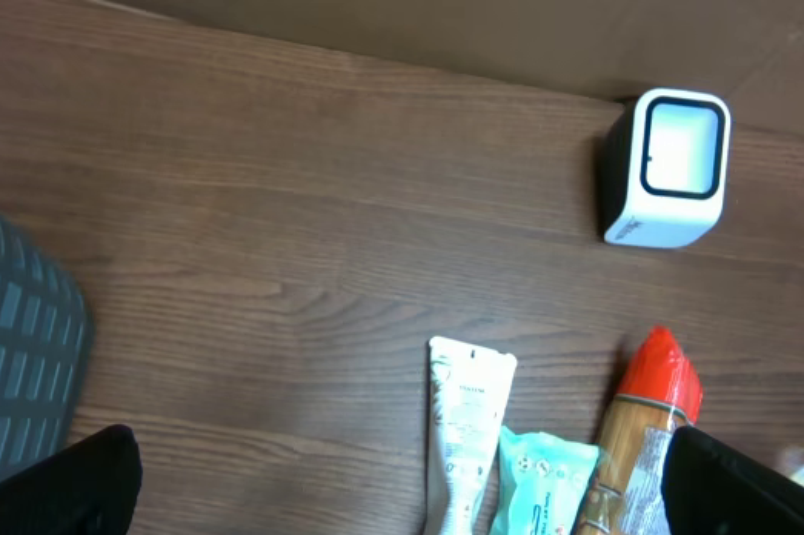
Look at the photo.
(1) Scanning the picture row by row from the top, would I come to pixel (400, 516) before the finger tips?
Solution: No.
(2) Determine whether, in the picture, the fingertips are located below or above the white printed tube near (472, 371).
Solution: In the picture, the fingertips are below the white printed tube near (472, 371).
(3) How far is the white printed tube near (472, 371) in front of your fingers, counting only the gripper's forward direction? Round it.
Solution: About 0.27 m.
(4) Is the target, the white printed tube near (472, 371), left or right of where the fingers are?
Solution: From what I can see, right.
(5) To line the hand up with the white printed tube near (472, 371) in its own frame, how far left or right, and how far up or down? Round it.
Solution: It's 0.07 m right and 0.18 m down in the gripper's frame.
